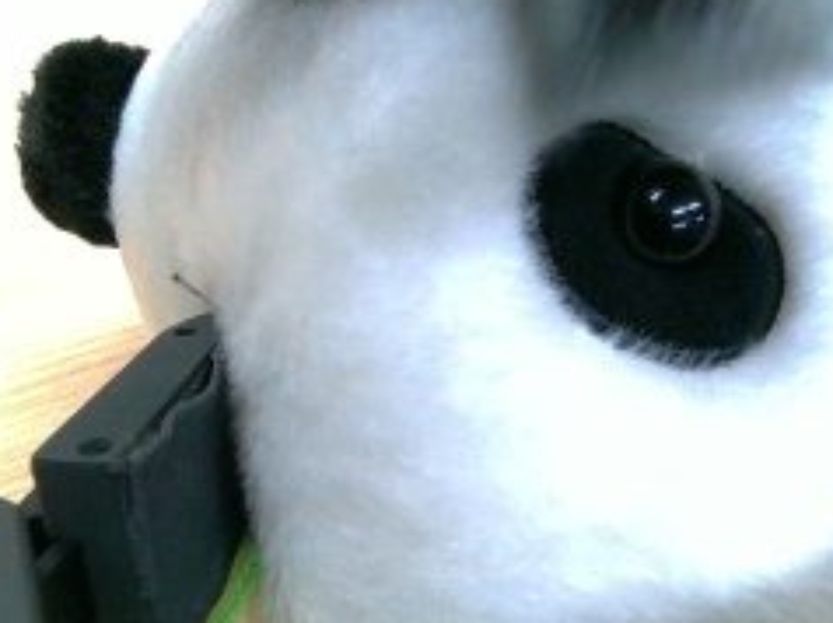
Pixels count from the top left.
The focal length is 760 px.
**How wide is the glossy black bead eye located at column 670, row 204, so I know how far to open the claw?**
11 mm

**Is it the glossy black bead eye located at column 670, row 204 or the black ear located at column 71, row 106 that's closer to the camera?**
the glossy black bead eye

